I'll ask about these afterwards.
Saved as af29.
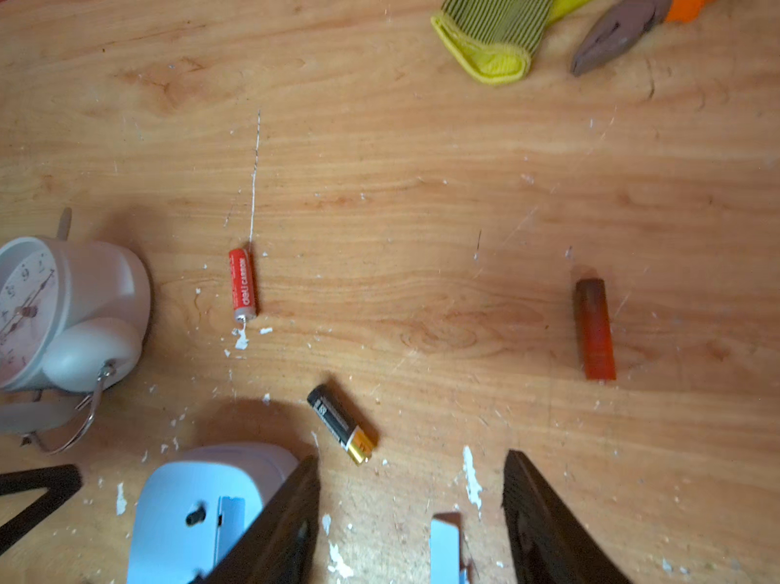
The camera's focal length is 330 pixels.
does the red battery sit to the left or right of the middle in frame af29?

left

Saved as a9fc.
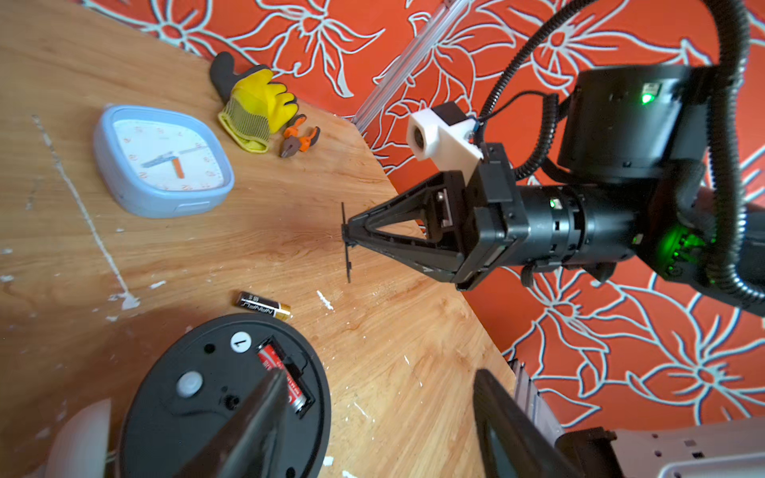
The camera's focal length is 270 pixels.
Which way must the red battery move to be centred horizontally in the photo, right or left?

right

